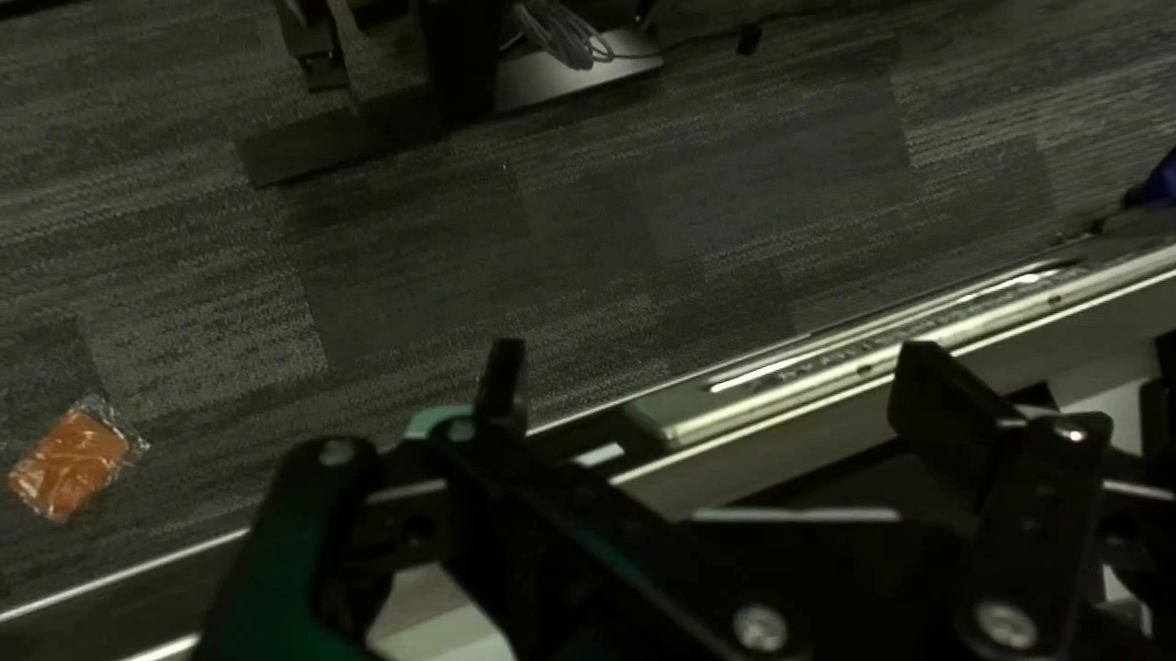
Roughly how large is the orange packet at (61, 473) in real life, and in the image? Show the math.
Actual size ~ 19.1 cm
Edges: (28, 506), (119, 418)
Apparent size = sqrt((119 - 28)**2 + (506 - 418)**2) = 127 px
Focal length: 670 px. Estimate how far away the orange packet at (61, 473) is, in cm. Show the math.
Depth = focal length * actual size / apparent size = 670 * 19.1 / 127 = 100.8 cm
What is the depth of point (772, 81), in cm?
121.2
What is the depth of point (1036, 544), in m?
0.08
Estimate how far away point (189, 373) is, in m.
1.08
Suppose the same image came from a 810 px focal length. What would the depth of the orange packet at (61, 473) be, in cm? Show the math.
Depth = focal length * actual size / apparent size = 810 * 19.1 / 127 = 121.8 cm
